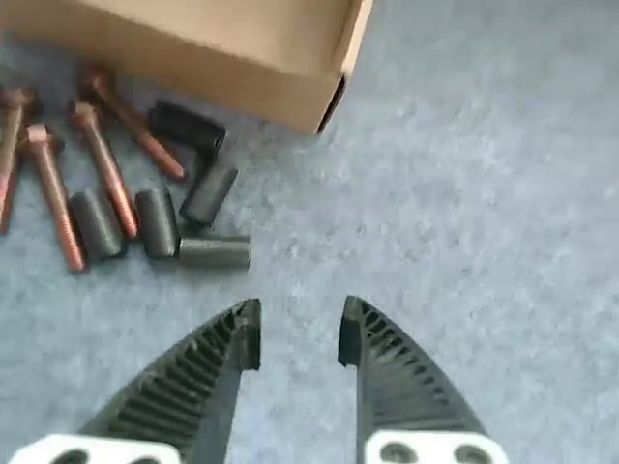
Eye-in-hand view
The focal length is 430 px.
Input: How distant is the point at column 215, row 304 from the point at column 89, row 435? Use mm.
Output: Around 141 millimetres.
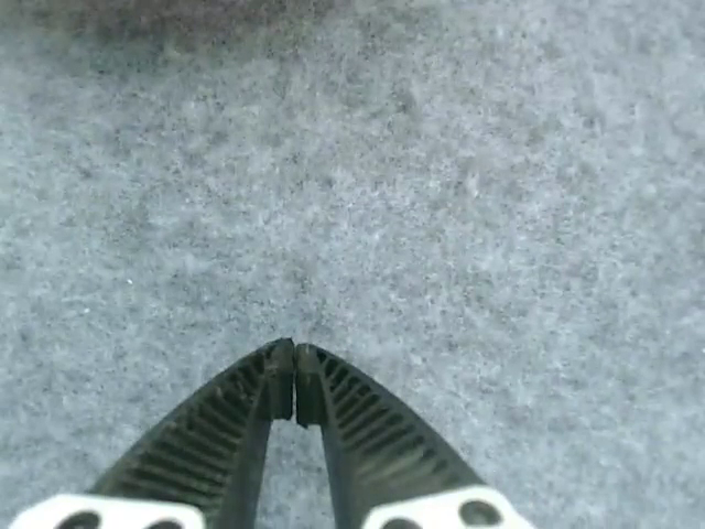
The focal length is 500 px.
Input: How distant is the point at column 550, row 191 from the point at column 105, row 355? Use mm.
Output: Around 134 millimetres.
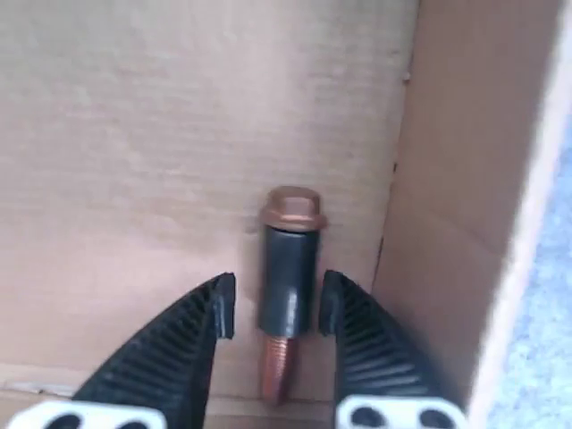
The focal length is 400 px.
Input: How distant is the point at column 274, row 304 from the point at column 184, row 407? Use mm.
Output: Around 57 millimetres.
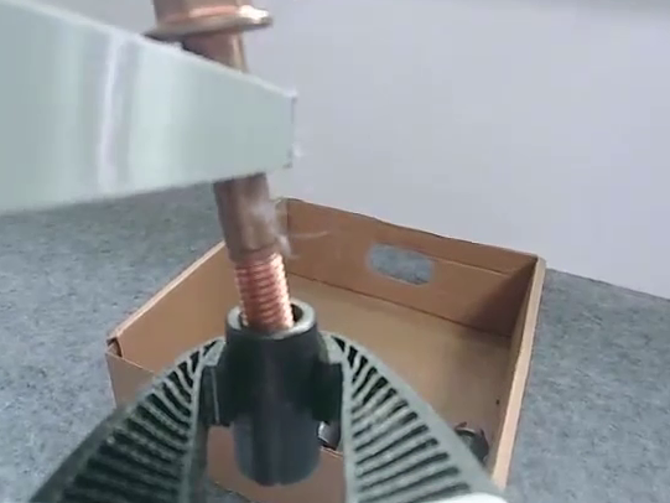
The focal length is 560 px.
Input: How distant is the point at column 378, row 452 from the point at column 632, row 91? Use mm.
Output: Around 404 millimetres.
